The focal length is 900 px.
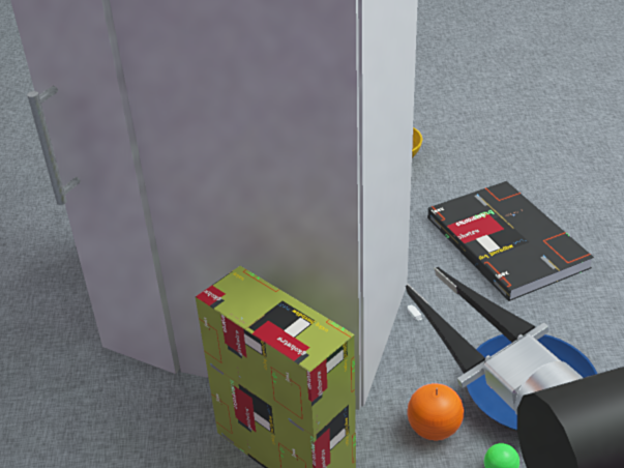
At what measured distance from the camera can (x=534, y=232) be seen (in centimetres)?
131.1

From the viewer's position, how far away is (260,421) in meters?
0.977

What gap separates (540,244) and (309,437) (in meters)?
0.538

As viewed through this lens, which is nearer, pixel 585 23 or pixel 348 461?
pixel 348 461

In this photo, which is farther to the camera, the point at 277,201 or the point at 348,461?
the point at 348,461

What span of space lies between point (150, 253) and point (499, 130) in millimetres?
776

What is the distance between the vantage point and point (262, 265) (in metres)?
0.990

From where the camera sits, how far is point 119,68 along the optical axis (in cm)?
88.3

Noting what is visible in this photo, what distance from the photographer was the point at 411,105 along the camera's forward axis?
1.068 m

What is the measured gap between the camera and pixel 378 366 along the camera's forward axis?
1.146 m

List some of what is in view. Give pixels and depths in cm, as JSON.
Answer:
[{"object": "ball", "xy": [501, 462], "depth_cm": 97.9}, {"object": "book", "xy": [509, 239], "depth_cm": 130.1}, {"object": "box", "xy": [279, 379], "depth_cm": 89.7}]

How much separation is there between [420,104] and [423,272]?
473 mm

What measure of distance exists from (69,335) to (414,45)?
59.5 cm

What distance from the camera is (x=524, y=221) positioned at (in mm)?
1333

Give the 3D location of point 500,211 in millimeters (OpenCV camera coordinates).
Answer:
(287, -34, 1353)

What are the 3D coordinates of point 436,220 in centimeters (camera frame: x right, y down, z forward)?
(18.9, -2.1, 135.6)

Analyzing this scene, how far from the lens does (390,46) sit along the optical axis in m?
0.903
